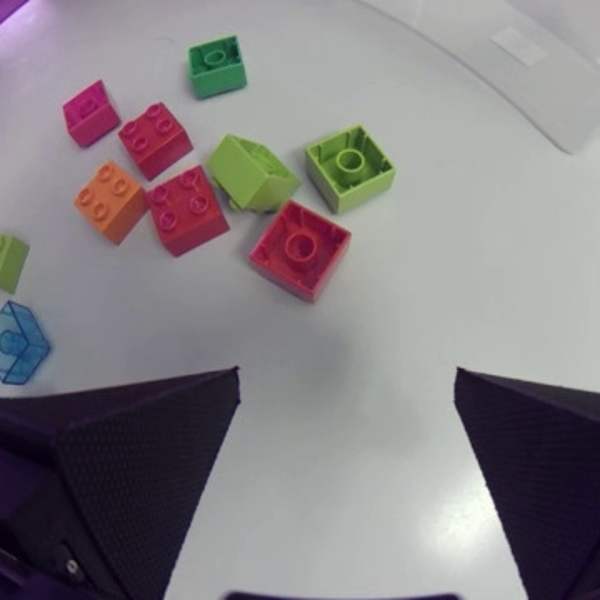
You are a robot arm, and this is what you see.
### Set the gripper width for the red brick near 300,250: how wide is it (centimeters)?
3.3 cm.

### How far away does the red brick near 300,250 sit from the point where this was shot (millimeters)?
167 mm.

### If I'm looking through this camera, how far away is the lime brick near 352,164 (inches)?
7.1 in.

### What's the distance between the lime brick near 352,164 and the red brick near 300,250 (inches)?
2.0 in.

